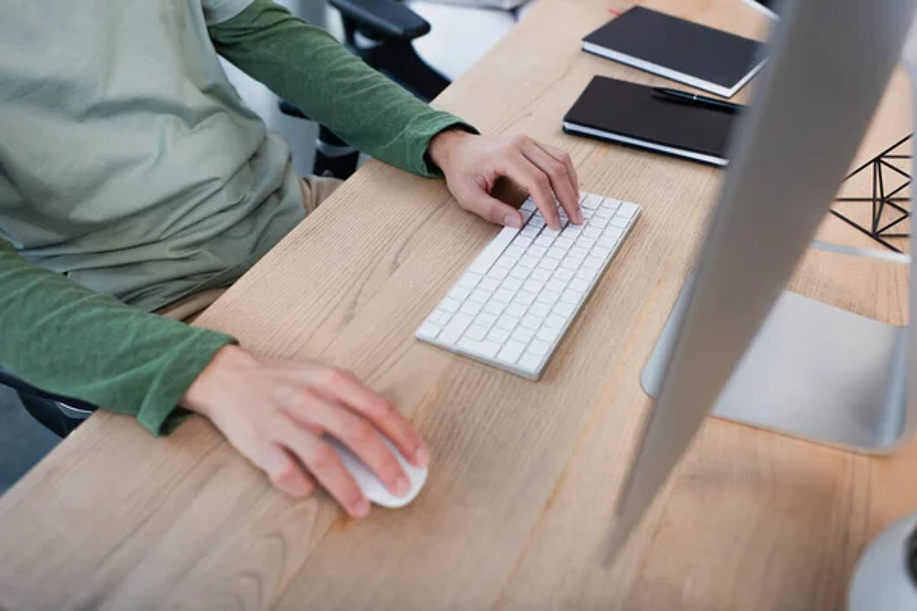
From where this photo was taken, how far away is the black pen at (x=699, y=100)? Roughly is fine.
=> Roughly 129 cm.
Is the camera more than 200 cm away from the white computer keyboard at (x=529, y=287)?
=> no
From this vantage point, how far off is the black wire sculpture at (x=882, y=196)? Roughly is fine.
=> Looks like 118 cm.
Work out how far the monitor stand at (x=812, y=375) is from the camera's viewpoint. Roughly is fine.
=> That's 98 cm.
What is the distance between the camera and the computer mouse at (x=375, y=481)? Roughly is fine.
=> The computer mouse at (x=375, y=481) sits about 89 cm away.
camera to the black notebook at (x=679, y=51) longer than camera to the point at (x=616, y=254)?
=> yes
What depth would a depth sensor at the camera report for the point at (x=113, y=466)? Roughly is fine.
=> That's 90 cm.
